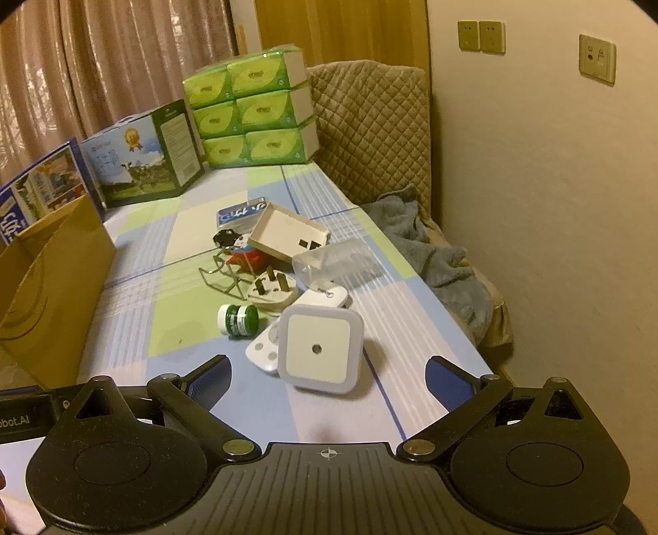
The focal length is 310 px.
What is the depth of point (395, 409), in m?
0.225
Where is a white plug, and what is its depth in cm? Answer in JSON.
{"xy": [272, 290], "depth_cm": 31.7}
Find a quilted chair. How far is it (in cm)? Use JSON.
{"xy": [370, 132], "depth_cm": 77.3}
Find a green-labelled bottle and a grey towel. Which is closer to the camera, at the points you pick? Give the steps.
Green-labelled bottle: at (239, 321), depth ≈ 28.1 cm
Grey towel: at (436, 264), depth ≈ 72.5 cm
Comparison: 28.1 < 72.5
Answer: green-labelled bottle
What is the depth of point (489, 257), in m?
0.854
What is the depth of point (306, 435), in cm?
21.8
